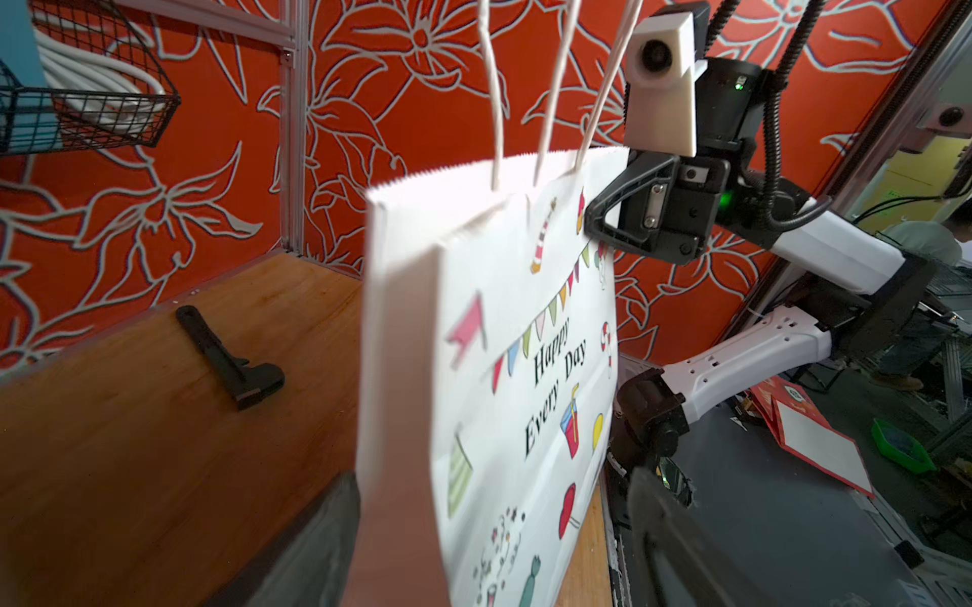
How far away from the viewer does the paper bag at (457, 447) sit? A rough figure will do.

Estimated at 10 cm.

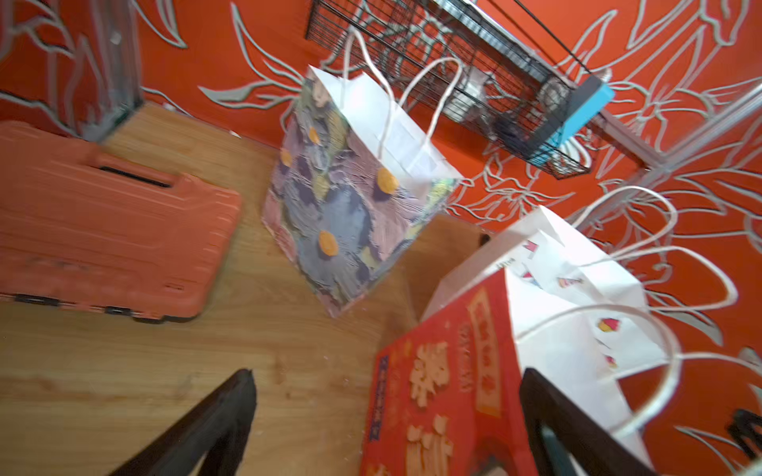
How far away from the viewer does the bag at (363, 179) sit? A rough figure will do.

Estimated at 29 cm.

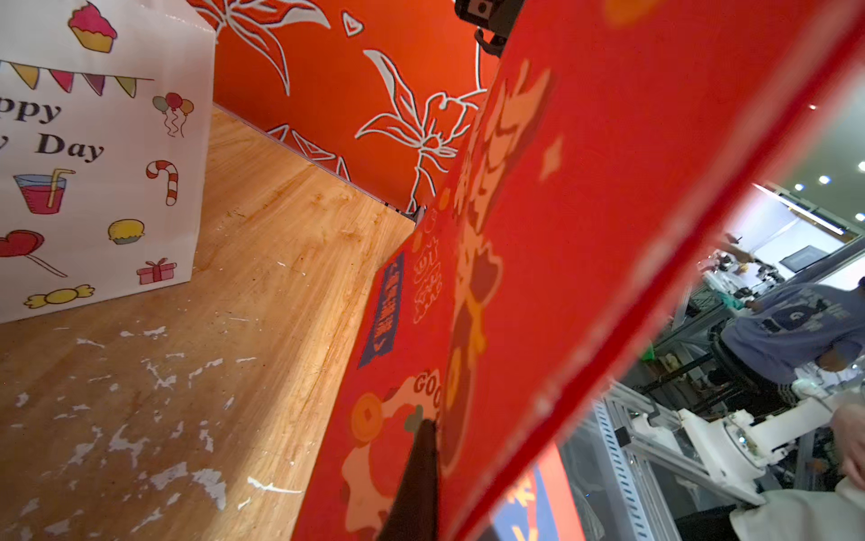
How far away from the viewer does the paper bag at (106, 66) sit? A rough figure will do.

Estimated at 20 cm.

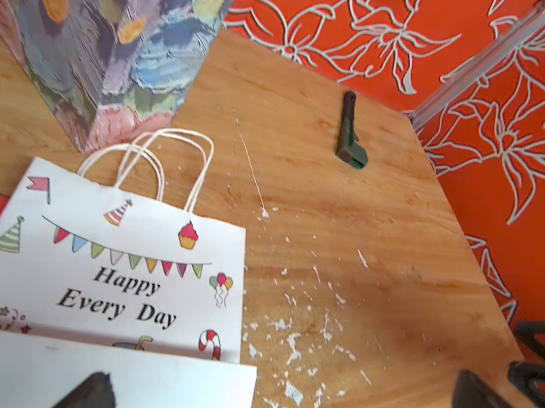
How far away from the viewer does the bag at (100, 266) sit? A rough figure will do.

Estimated at 28 cm.

